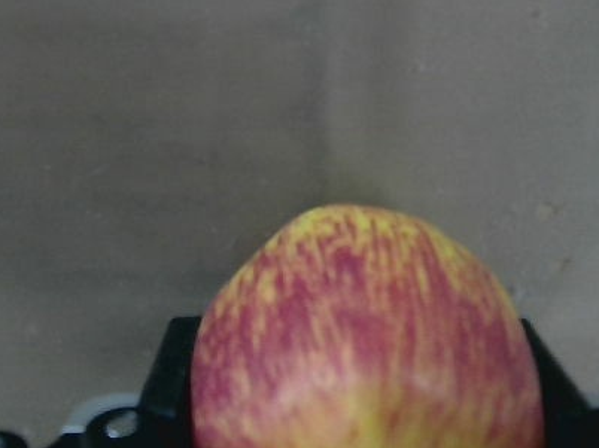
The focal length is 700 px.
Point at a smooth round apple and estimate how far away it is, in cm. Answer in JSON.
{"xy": [364, 357], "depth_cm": 10.3}
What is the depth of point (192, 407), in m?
0.114
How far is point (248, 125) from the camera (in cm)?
14.9
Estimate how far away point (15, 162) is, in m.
0.154
